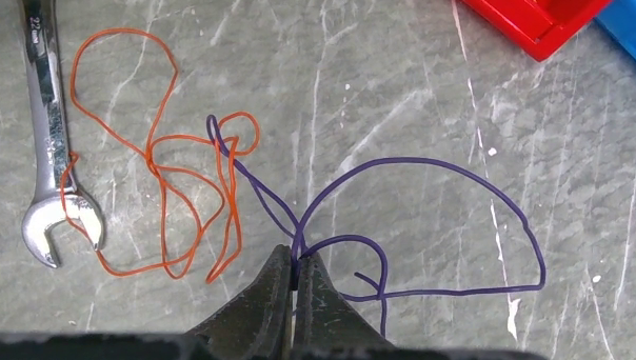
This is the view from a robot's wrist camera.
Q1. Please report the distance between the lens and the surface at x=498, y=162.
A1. 36.5 centimeters

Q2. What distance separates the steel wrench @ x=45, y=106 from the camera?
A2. 29.7 centimeters

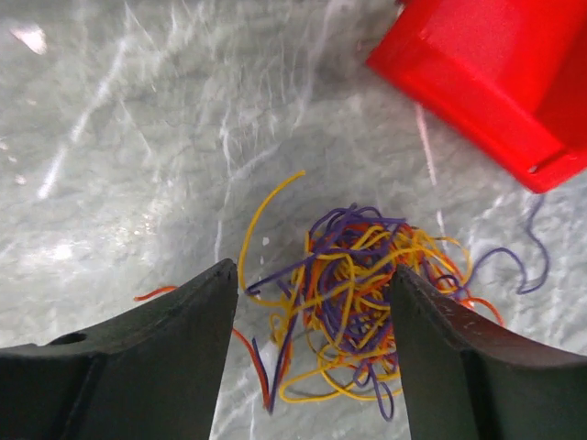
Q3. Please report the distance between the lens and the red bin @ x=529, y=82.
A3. 22.9 centimeters

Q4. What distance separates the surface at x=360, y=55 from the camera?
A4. 21.1 centimeters

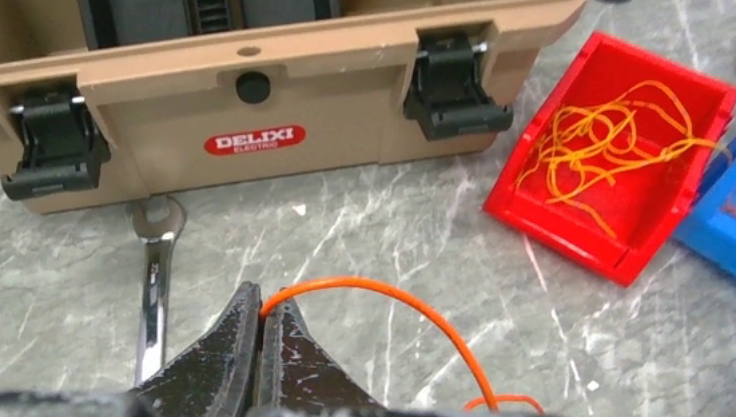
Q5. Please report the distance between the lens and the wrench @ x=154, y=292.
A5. 43.5 centimeters

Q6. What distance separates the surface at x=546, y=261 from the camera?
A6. 48.3 centimeters

